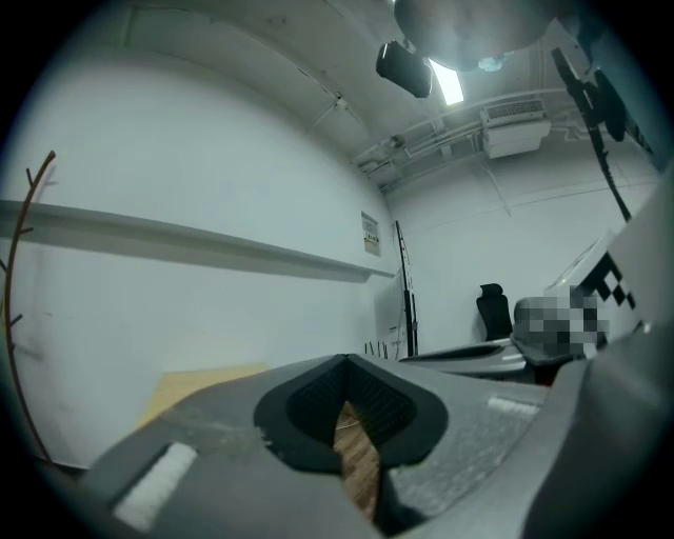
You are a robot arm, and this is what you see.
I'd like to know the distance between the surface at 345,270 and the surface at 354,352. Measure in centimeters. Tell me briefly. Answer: From the surface at 345,270 to the surface at 354,352 it is 86.2 centimeters.
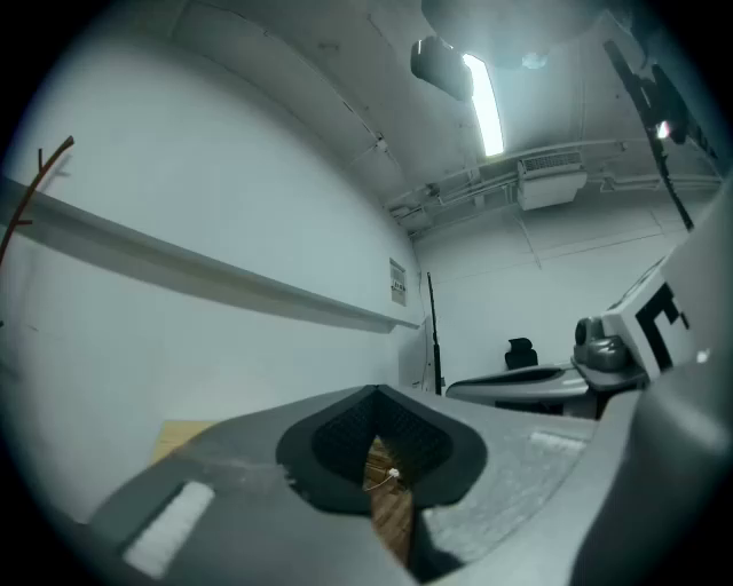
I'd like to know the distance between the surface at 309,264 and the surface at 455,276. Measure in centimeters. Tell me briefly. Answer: From the surface at 309,264 to the surface at 455,276 it is 198.2 centimeters.
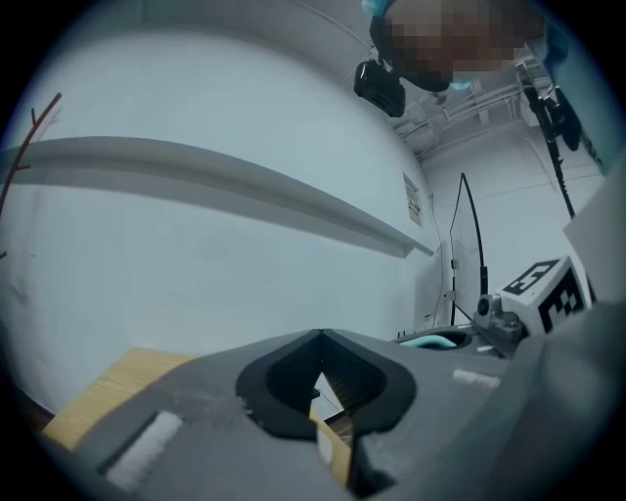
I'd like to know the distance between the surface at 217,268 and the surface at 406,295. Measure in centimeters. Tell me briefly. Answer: From the surface at 217,268 to the surface at 406,295 it is 144.3 centimeters.
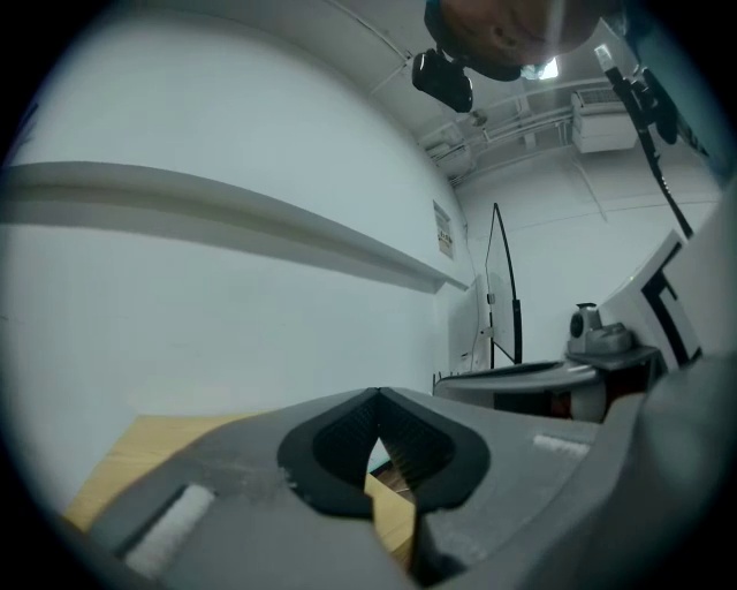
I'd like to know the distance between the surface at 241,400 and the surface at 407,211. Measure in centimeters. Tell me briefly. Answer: From the surface at 241,400 to the surface at 407,211 it is 131.3 centimeters.
